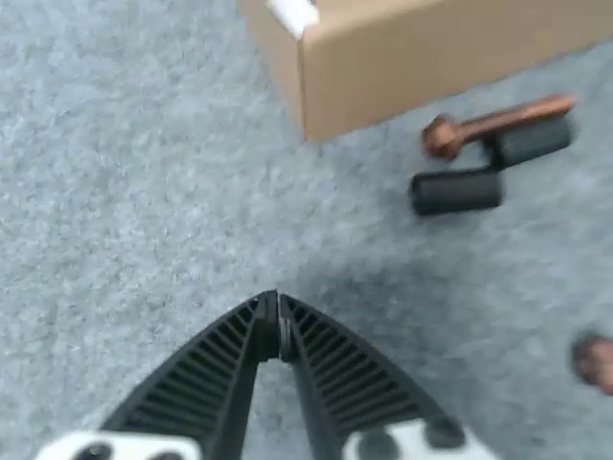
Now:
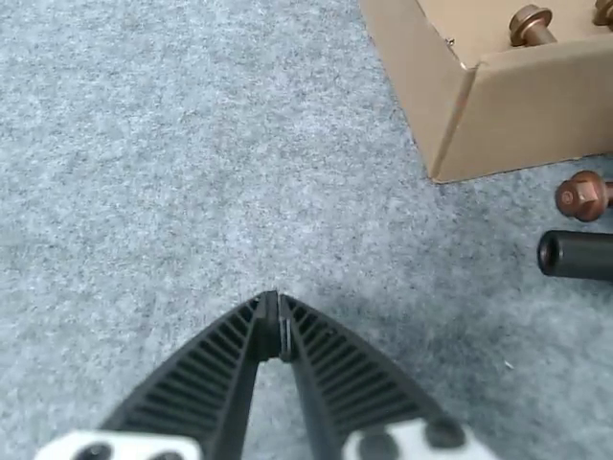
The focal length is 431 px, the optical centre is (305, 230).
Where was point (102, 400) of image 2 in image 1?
[19, 412]
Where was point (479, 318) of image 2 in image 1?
[363, 265]
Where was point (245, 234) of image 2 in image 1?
[137, 226]
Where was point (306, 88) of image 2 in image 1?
[180, 71]
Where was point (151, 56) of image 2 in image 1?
[15, 58]
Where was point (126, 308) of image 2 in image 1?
[29, 319]
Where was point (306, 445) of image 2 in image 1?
hidden
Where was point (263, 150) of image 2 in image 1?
[144, 141]
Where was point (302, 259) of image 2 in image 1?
[195, 241]
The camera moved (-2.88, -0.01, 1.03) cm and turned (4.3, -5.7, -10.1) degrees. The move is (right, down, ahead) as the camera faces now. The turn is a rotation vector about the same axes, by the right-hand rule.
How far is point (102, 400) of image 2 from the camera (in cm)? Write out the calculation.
In image 1: (19, 412)
Lens distortion: small
Corrected for the turn = (19, 412) rotated by (-4.3, 5.7, 10.1) degrees = (41, 390)
Parallax in x = 41 - 102 = -61 px
Pixels from centre = 41 - 305 = -264 px
Depth = (focal length × move right - pixels from centre × move ahead) / parallax = (431 × (-2.88) - (-264) × 1.03) / (-61) = (-1241.28 - (-271.92)) / (-61) = -969.36 / (-61) = 15.9 cm
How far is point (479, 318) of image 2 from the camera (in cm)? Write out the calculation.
In image 1: (363, 265)
Lens distortion: small
Corrected for the turn = (363, 265) rotated by (-4.3, 5.7, 10.1) degrees = (398, 312)
Parallax in x = 398 - 479 = -81 px
Pixels from centre = 398 - 305 = 93 px
Depth = (focal length × move right - pixels from centre × move ahead) / parallax = (431 × (-2.88) - 93 × 1.03) / (-81) = (-1241.28 - 95.79) / (-81) = -1337.07 / (-81) = 16.5 cm
